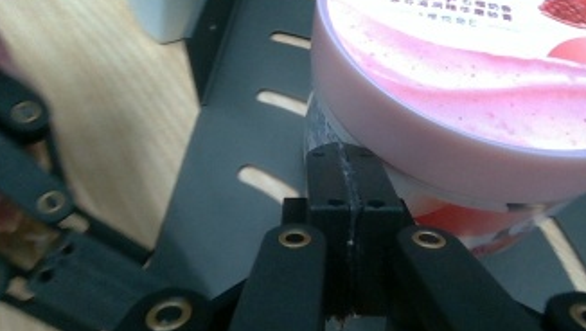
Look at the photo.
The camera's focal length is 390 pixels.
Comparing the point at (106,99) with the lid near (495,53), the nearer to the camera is the lid near (495,53).
